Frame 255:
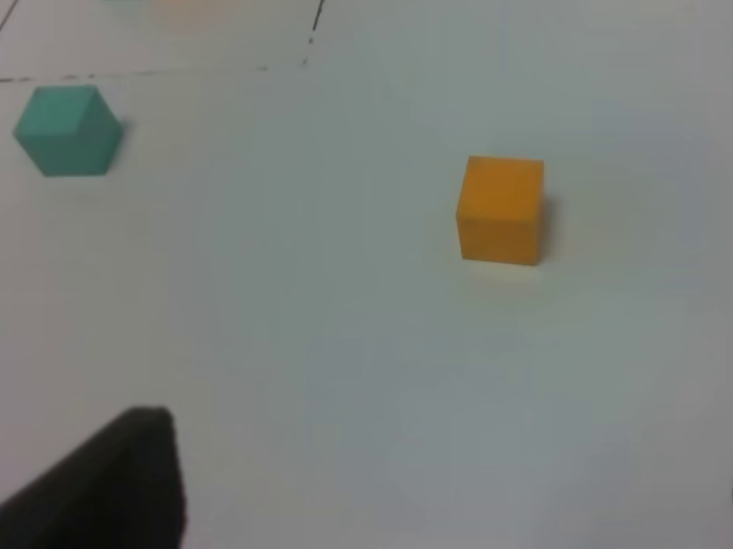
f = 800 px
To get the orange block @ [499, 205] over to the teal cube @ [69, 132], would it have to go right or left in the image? Left.
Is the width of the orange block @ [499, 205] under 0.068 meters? Yes.
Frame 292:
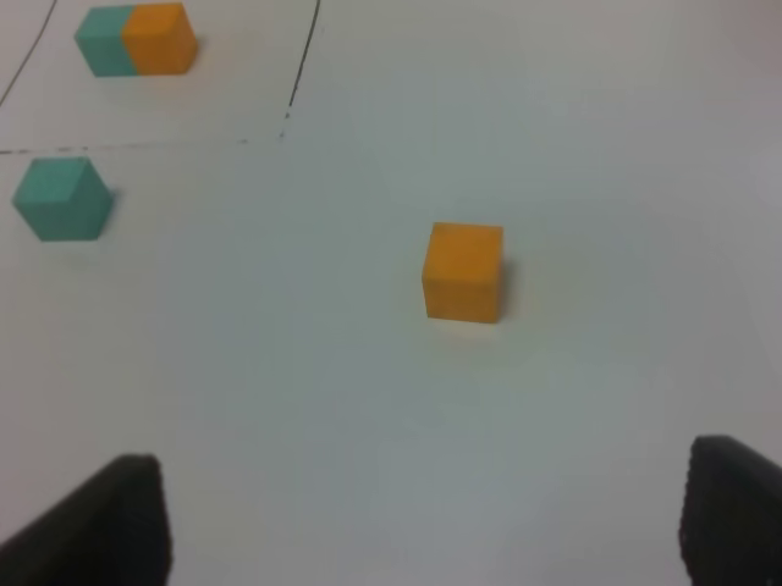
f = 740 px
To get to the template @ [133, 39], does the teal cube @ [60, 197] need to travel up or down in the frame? Up.
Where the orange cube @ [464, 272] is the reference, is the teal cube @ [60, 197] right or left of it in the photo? Left.
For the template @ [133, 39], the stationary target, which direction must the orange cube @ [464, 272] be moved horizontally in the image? Left.
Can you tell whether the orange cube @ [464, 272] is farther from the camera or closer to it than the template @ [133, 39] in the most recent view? Closer.
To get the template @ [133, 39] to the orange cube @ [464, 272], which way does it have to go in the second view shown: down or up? Down.
